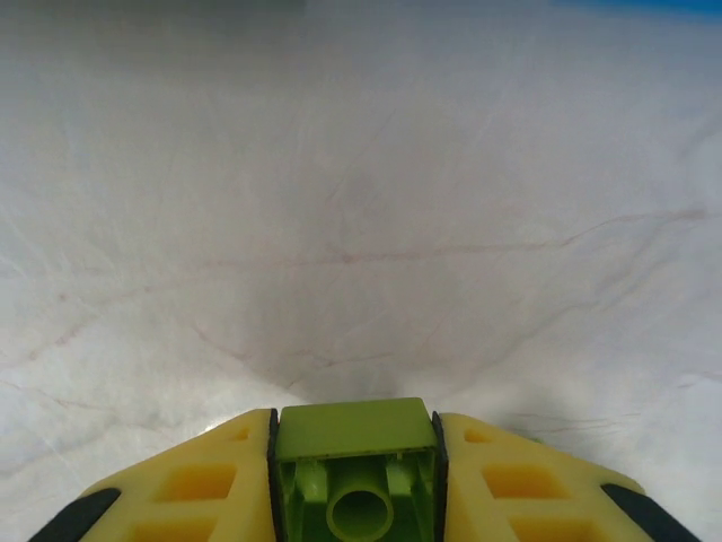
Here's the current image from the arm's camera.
measured distance the spot at pixel (533, 308) to the green brick at (357, 429)	66 millimetres
depth to the spot at pixel (678, 451)	129 millimetres
more distant of the green brick at (357, 429) / the spot at pixel (568, 156)	the spot at pixel (568, 156)
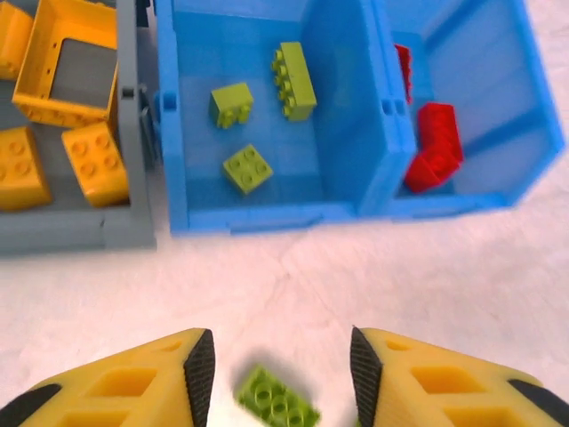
measured distance the blue bin at (268, 217) to the blurred green brick at (276, 404)	142 millimetres
depth to the blurred green brick at (276, 404)	264 millimetres
more distant of the blue bin at (268, 217) / the spot at pixel (302, 62)	the spot at pixel (302, 62)
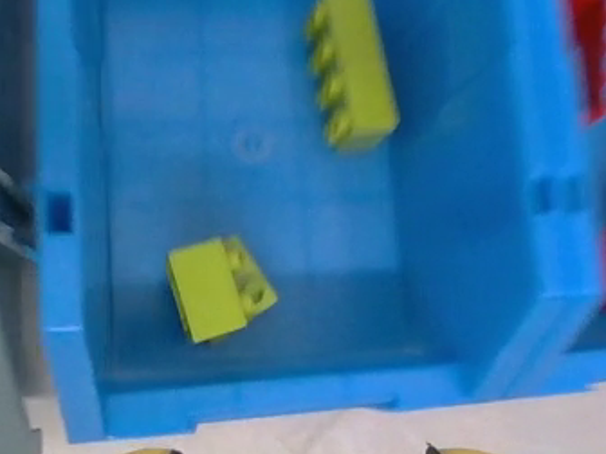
measured distance the blue container at (58, 143) to the spot at pixel (514, 346)	154 millimetres
depth to the spot at pixel (100, 143)	269 millimetres
more distant of the spot at pixel (579, 305) / the blue container at (58, 143)	the spot at pixel (579, 305)
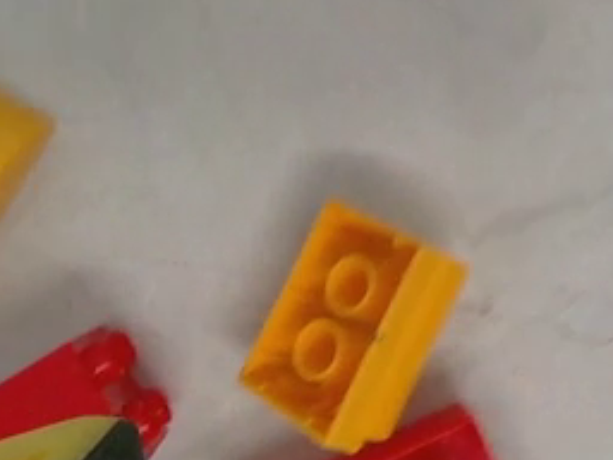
measured distance the spot at pixel (250, 68) to the spot at pixel (489, 394)	102 millimetres
depth to the spot at pixel (250, 68)	239 millimetres
